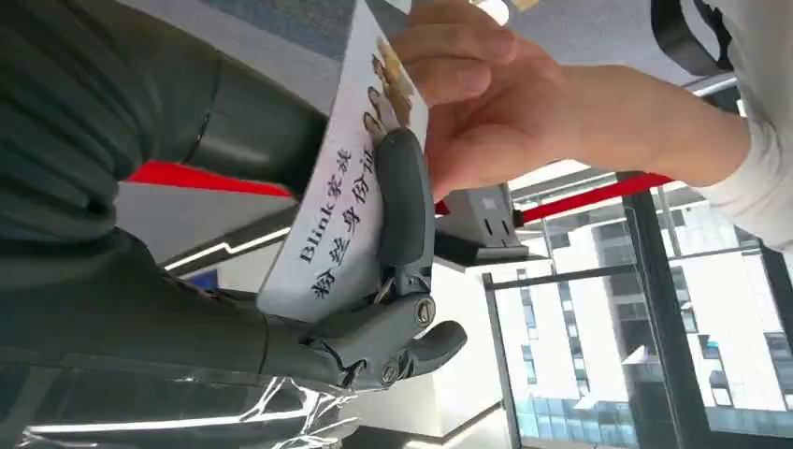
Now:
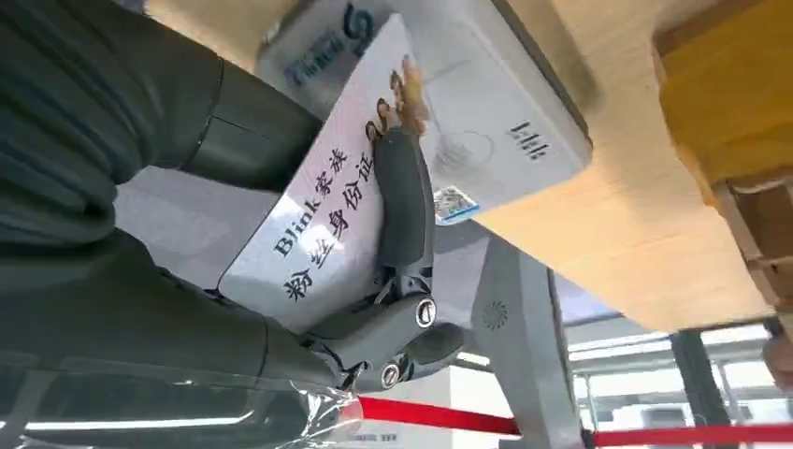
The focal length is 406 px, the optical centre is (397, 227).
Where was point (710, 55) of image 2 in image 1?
out of view
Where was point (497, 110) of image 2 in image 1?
out of view
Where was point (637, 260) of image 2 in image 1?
out of view
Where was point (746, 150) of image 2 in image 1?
out of view
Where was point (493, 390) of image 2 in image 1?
hidden
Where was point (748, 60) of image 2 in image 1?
out of view
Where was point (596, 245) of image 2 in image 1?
out of view
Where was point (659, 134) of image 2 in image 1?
out of view
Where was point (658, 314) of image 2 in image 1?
out of view
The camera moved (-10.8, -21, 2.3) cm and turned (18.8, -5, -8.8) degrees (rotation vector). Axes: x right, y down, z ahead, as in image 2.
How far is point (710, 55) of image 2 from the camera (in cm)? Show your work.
In image 1: out of view, so can't triangulate
Estimated depth ≈ 12.7 cm
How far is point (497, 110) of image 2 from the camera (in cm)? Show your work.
In image 1: out of view, so can't triangulate
Estimated depth ≈ 13.9 cm
